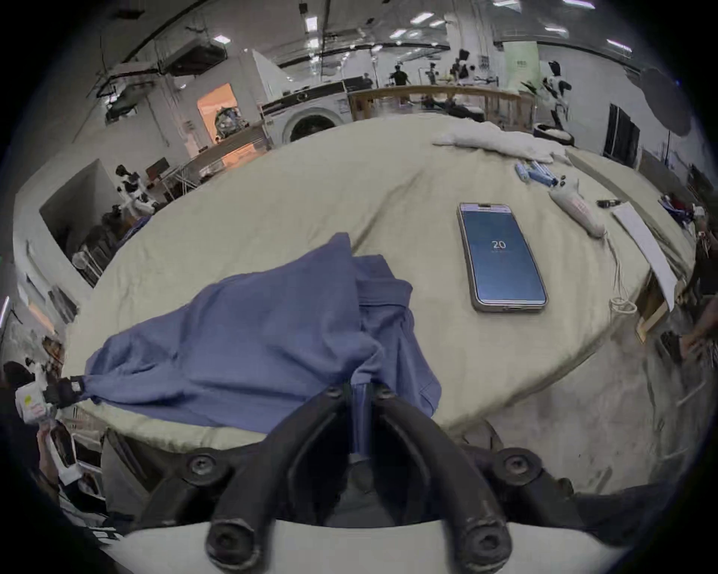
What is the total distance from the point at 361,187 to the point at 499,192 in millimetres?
225

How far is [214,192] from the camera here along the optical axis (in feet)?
1.963

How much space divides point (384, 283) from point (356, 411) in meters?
0.137

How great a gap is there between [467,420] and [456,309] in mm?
93

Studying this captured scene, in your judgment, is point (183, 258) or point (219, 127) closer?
point (183, 258)

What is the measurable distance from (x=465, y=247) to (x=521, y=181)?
9.16 inches

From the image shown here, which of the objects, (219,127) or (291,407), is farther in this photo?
(219,127)

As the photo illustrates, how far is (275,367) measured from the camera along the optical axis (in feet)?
0.578

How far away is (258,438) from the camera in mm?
156

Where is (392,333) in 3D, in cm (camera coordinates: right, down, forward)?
(3.1, 4.3, 19.2)

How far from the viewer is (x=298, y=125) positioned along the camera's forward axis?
1.182 metres

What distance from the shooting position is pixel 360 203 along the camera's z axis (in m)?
0.300

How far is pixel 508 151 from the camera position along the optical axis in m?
0.329

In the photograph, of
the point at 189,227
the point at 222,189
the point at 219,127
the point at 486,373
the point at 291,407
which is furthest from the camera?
the point at 219,127

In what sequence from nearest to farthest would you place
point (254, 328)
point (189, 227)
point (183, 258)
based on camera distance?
point (254, 328)
point (183, 258)
point (189, 227)

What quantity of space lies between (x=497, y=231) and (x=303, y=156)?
0.606 meters

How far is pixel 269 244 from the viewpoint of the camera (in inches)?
11.40

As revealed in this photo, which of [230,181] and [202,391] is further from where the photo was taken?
[230,181]

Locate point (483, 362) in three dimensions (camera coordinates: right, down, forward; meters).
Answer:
(0.097, 0.058, 0.141)

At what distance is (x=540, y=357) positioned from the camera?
12.7 centimetres

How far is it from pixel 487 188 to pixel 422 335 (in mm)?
263

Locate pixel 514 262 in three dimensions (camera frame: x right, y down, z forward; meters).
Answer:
(0.153, -0.025, 0.172)

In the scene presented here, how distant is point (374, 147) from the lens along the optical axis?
1.546 feet
